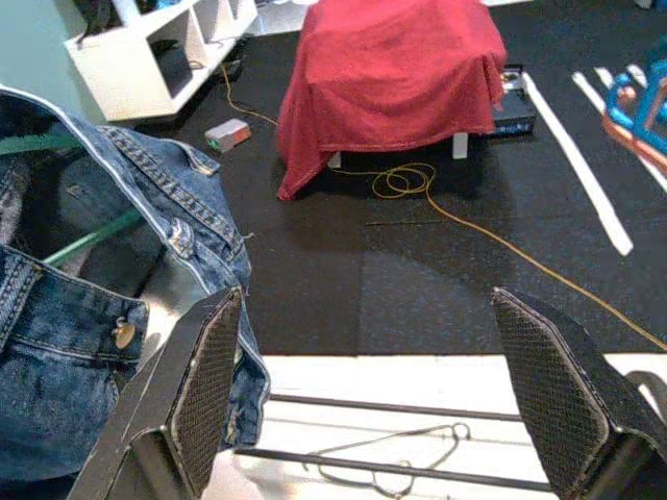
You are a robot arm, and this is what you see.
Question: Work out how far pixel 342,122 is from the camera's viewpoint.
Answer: approximately 117.8 centimeters

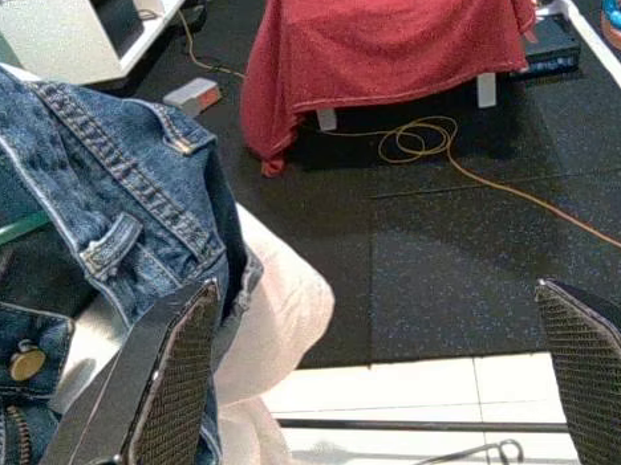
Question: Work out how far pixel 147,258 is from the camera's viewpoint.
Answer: approximately 27.8 centimeters

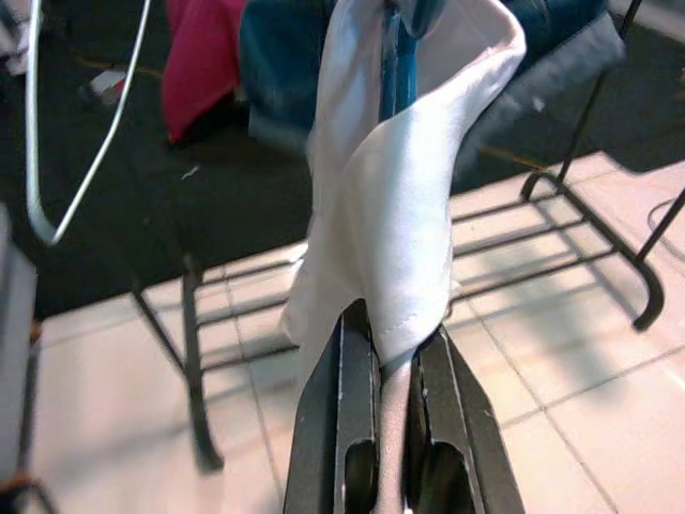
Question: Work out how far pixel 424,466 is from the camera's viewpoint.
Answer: approximately 6.8 centimeters

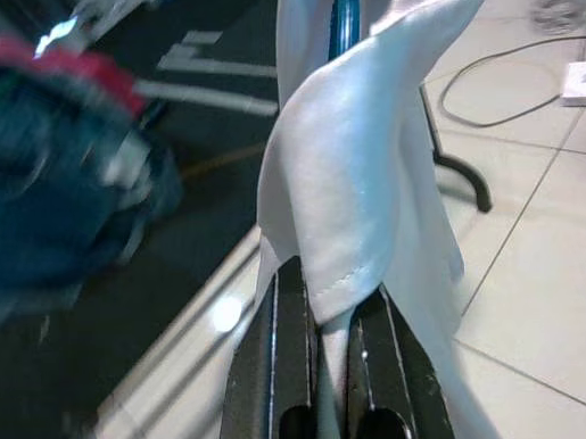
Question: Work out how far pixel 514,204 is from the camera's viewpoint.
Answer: approximately 104.1 centimeters

